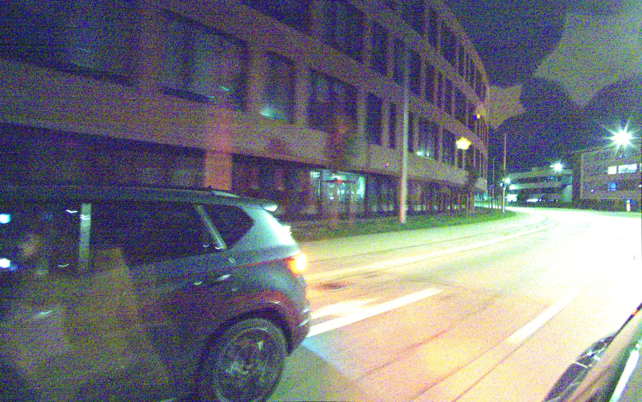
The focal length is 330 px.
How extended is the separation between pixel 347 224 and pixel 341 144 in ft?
11.3

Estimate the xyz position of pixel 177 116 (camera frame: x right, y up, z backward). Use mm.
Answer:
(-4910, 2719, -11694)

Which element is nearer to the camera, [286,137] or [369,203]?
[286,137]

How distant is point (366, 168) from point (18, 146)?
16.4 m

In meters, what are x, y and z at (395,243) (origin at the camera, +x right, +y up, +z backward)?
(2.39, -1.36, -10.14)

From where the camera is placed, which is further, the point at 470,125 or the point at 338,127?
the point at 470,125

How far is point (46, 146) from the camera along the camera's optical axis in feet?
36.2

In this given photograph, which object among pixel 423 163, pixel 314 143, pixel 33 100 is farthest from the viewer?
pixel 423 163

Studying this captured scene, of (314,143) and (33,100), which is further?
(314,143)

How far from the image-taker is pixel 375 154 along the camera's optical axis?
19774 mm

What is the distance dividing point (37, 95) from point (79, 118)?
1.07m

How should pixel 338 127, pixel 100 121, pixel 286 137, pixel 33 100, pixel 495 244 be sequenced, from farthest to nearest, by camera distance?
pixel 286 137 → pixel 338 127 → pixel 495 244 → pixel 100 121 → pixel 33 100

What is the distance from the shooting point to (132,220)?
2046 mm

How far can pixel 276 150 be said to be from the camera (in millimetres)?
14575

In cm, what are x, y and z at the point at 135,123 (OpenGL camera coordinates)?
(-590, 231, -1084)

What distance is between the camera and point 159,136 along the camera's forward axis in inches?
467

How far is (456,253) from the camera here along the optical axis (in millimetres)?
9577

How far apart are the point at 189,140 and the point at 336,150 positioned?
5.85 m

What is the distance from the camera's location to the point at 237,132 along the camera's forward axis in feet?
43.6

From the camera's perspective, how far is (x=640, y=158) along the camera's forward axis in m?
78.6

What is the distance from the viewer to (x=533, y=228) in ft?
54.6

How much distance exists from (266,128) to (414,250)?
8282 mm

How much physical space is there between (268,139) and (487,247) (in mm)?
9255
